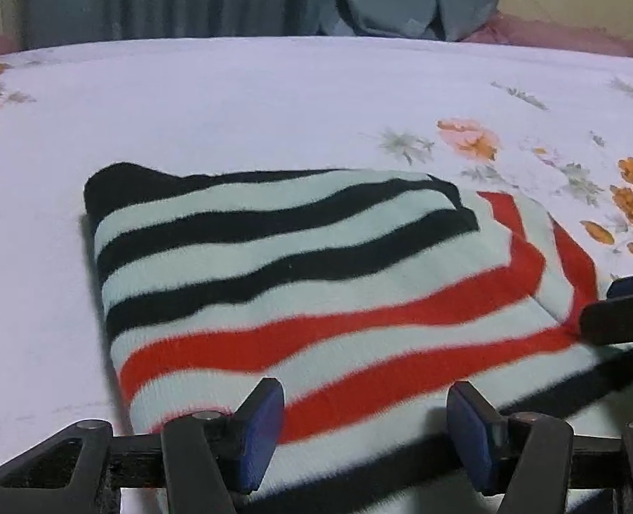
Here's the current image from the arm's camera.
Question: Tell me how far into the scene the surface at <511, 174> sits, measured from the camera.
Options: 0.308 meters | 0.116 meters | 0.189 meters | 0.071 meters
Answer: 0.308 meters

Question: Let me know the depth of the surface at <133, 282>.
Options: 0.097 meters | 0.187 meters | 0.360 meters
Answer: 0.187 meters

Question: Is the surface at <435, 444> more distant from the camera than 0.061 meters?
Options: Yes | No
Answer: Yes

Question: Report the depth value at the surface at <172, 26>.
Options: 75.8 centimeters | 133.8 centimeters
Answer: 133.8 centimeters

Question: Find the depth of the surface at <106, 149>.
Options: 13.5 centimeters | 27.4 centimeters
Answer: 27.4 centimeters

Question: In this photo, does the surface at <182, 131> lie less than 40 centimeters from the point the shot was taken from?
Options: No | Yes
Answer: Yes

